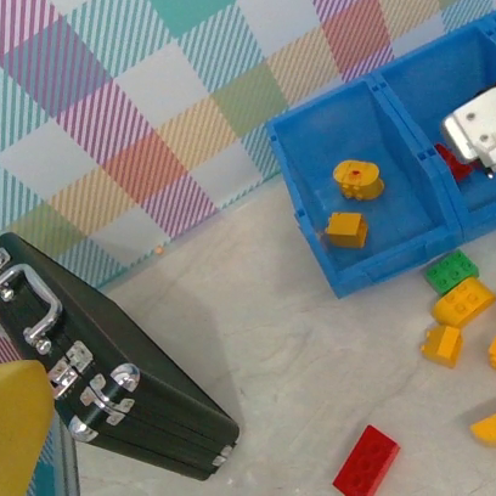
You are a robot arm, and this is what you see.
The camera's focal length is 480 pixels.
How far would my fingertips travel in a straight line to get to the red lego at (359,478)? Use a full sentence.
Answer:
The gap from the gripper tips to the red lego at (359,478) is around 0.404m.
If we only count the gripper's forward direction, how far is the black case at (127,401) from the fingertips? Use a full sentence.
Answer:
For the fingertips to be even with the black case at (127,401), the arm must advance 0.192m.
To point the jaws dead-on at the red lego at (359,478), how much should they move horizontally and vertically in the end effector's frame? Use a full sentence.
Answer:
The sideways and vertical offset from the gripper's axis to the red lego at (359,478) is 0.068m right and 0.338m down.
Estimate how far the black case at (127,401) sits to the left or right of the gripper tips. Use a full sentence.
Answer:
The side offset from the fingertips to the black case at (127,401) works out to 0.120m left.
